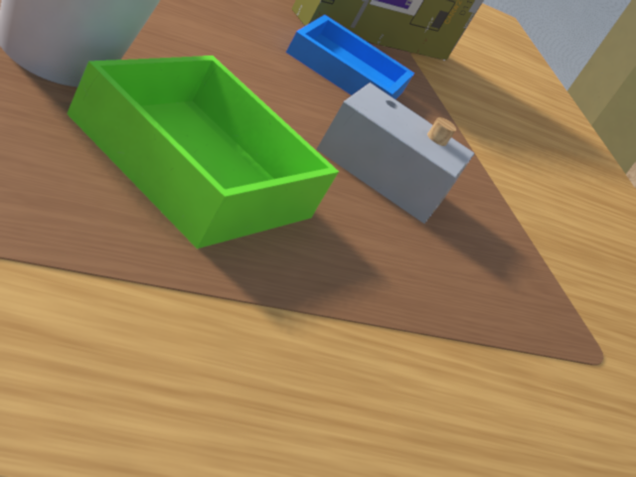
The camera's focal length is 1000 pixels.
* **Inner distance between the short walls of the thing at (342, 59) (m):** 0.065
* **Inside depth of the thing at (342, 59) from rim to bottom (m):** 0.012
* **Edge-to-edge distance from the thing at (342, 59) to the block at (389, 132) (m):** 0.051
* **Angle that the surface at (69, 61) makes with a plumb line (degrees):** 10
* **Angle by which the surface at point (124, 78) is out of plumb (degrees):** 0
